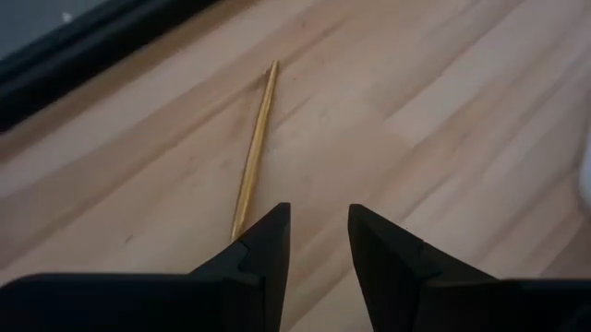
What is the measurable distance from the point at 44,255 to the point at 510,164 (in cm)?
24.8

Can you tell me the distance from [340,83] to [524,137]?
11.2 centimetres

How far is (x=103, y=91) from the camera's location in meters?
0.168

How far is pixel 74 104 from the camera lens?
0.541 feet

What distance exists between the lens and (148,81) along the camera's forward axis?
17.1cm

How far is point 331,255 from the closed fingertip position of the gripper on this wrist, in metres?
0.047

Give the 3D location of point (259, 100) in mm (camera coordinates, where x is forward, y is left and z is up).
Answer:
(171, 22, 39)

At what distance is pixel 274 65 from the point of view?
0.579ft

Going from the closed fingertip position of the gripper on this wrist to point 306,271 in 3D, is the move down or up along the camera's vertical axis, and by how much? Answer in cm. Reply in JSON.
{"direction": "down", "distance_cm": 3.1}

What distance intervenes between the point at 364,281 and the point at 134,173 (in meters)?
0.128

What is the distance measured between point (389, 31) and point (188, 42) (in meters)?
0.125

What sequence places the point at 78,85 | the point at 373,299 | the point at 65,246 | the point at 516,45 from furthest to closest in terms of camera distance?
the point at 516,45, the point at 78,85, the point at 65,246, the point at 373,299

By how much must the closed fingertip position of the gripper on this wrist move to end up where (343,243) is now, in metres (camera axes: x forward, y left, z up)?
(0.042, -0.013, -0.019)

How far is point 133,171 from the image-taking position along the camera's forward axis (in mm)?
156

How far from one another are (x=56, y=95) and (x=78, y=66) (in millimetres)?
20

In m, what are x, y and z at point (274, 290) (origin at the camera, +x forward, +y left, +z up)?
(0.071, 0.005, -0.029)

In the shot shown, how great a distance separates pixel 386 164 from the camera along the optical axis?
164mm

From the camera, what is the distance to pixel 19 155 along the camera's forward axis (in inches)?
6.13

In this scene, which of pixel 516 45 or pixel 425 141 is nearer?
pixel 425 141

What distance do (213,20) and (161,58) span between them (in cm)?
4.0

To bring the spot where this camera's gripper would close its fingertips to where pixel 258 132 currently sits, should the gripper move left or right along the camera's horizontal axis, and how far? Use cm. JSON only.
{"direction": "left", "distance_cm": 3.2}

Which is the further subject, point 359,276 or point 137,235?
point 137,235

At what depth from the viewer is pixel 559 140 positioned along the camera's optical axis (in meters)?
0.173

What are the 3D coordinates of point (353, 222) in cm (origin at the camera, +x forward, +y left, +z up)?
(9.9, -1.8, -1.8)

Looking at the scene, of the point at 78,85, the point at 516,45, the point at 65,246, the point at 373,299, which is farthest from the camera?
the point at 516,45

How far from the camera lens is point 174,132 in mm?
164

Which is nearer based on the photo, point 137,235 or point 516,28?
point 137,235
